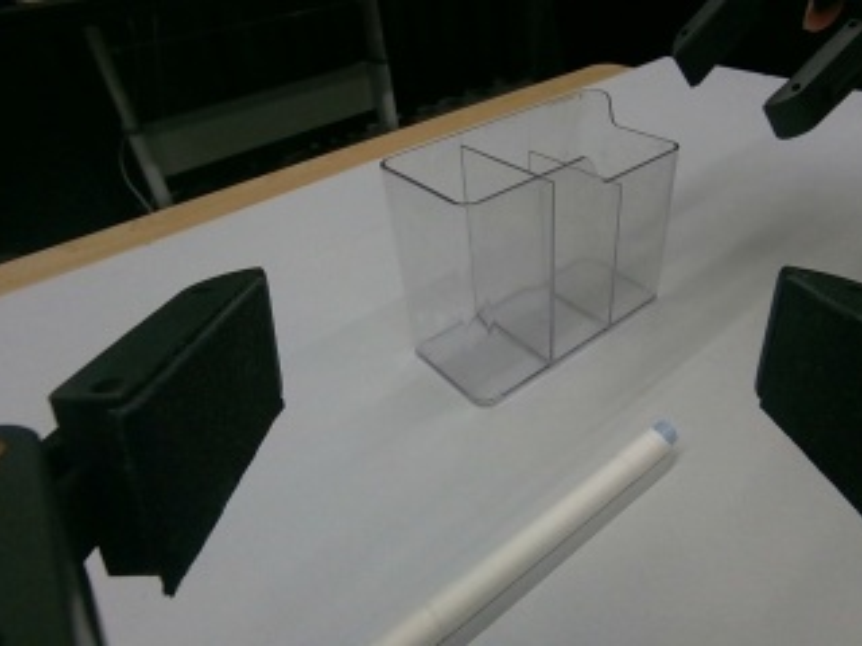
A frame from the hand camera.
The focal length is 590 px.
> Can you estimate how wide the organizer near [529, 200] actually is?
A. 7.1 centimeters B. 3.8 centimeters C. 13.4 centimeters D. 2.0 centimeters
C
